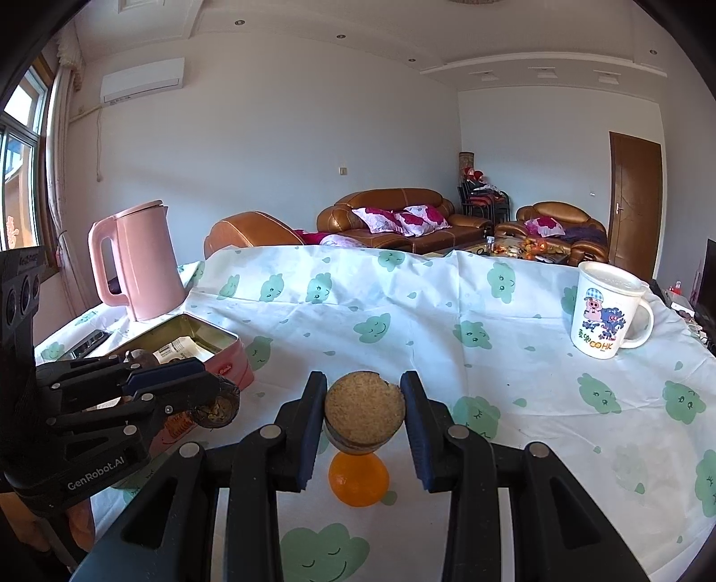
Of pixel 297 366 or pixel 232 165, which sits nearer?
pixel 297 366

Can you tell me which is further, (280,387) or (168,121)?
(168,121)

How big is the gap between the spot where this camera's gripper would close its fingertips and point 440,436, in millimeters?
57

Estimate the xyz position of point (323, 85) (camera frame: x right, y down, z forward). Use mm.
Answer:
(-423, -2459, 2267)

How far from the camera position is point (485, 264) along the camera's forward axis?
1.248 ft

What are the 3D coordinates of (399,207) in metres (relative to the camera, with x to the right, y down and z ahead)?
(0.441, -1.167, 3.009)

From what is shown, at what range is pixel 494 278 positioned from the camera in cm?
36.6

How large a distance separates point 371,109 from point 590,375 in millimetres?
3559

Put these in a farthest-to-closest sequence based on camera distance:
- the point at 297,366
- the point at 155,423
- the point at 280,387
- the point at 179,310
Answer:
1. the point at 179,310
2. the point at 297,366
3. the point at 280,387
4. the point at 155,423

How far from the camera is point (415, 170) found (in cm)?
344.6

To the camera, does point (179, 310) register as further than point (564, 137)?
No

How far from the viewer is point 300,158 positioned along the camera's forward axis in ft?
8.019

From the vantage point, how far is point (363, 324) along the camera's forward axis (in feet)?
1.169

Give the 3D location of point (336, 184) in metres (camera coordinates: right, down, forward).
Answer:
(-0.279, -1.367, 2.802)

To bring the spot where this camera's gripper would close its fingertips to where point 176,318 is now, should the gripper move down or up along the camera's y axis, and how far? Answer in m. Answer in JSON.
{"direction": "up", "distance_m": 0.024}

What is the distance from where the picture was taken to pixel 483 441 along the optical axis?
0.233 feet

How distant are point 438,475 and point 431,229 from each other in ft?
9.788

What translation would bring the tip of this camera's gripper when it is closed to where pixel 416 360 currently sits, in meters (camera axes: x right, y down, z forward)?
(0.055, 0.016, 0.146)

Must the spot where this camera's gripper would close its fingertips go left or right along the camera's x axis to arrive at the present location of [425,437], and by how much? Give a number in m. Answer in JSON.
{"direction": "right", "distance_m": 0.019}

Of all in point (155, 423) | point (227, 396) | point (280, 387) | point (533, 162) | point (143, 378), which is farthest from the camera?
point (533, 162)

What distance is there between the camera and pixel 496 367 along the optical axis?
252 millimetres

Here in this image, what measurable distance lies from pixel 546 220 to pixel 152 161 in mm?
4261

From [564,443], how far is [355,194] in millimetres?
3002

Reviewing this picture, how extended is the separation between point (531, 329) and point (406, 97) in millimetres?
3989

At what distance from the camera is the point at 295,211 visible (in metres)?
2.611

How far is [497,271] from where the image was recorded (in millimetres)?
368

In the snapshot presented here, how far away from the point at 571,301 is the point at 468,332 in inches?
7.13
